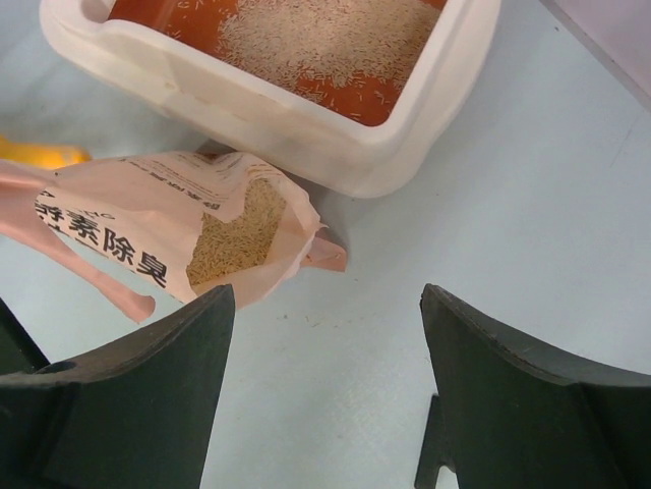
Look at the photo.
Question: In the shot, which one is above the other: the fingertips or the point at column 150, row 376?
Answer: The fingertips

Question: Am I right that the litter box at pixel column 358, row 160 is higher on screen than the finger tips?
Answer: Yes

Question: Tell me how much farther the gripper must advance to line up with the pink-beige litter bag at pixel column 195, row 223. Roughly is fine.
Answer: 7cm

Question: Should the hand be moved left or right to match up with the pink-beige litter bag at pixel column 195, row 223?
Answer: Left

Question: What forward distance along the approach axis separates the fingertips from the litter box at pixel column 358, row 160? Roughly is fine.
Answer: 17cm

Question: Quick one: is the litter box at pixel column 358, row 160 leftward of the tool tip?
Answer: No

